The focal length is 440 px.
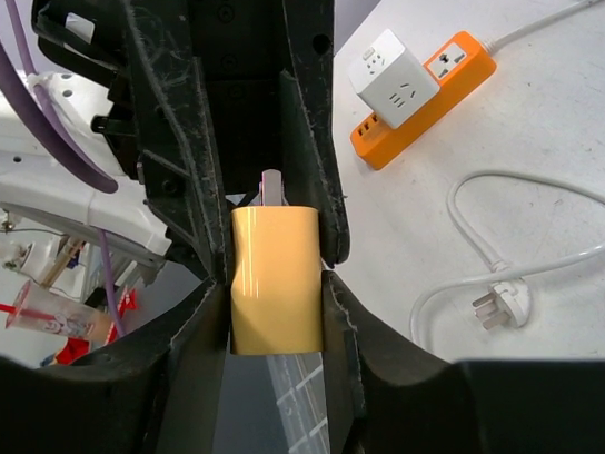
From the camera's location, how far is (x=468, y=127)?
16.66 inches

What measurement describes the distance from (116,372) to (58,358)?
1.42 meters

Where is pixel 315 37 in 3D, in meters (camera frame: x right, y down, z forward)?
(0.005, -0.069, 0.159)

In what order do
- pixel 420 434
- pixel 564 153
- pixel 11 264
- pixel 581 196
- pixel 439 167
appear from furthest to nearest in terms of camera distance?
pixel 11 264, pixel 439 167, pixel 564 153, pixel 581 196, pixel 420 434

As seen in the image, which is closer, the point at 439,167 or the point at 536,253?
the point at 536,253

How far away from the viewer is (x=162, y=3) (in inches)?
5.73

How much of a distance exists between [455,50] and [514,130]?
0.11 m

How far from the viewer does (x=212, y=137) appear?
13.7 centimetres

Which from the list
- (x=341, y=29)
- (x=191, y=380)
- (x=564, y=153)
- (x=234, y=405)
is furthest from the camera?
(x=341, y=29)

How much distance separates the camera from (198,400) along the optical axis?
9.6 cm

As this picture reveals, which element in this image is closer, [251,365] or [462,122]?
[462,122]

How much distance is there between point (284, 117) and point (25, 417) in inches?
5.73

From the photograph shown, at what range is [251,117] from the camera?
186 mm

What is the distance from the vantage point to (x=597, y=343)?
27.0cm

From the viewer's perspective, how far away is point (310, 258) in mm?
127

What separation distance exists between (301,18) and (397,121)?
298 millimetres

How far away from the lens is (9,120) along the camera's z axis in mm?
311

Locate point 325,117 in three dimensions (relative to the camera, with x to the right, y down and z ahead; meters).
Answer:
(0.008, -0.037, 0.148)

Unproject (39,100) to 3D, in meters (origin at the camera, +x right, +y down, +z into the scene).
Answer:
(-0.184, -0.088, 0.300)

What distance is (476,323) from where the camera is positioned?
33.4cm

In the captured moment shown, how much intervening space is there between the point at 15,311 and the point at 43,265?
0.59 m

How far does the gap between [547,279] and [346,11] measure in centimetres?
55.6

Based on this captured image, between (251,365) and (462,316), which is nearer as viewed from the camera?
(462,316)
